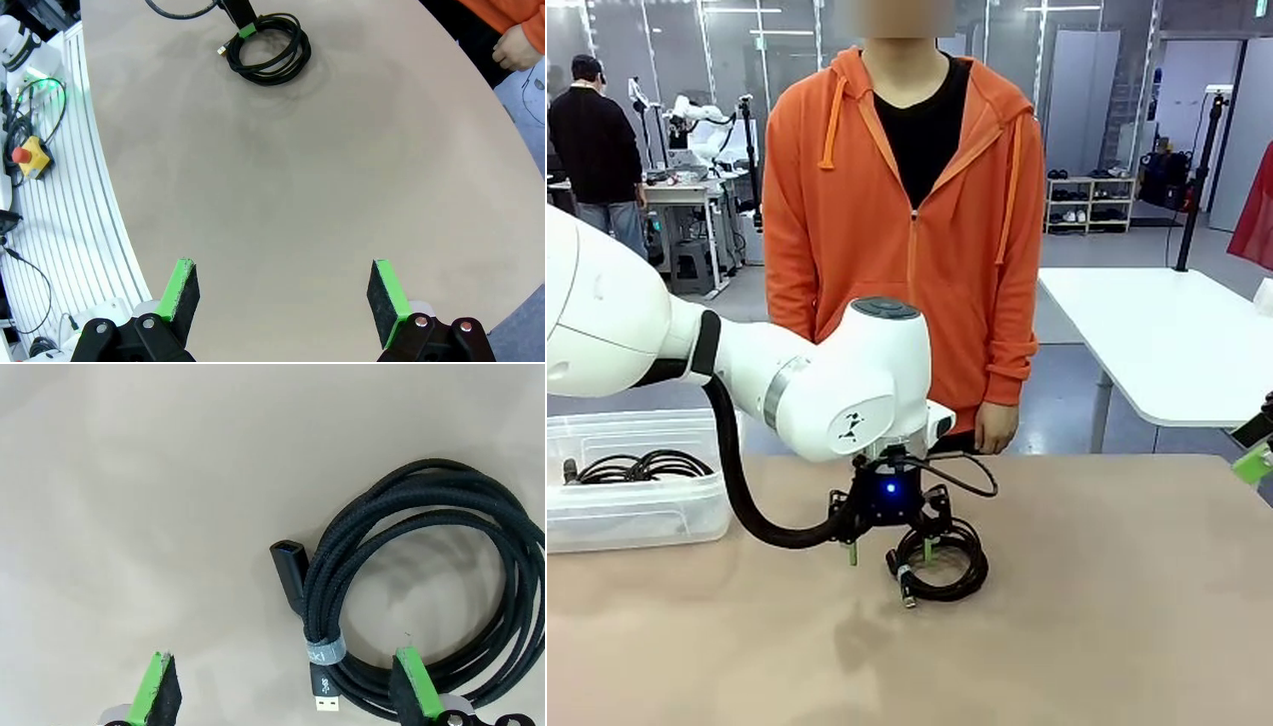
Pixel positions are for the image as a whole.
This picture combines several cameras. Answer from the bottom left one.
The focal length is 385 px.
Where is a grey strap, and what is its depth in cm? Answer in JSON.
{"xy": [321, 652], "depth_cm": 16.1}
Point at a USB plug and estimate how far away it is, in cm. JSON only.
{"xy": [326, 698], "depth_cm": 18.8}
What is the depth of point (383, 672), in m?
0.186
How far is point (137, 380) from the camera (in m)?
0.149
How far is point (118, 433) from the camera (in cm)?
15.5
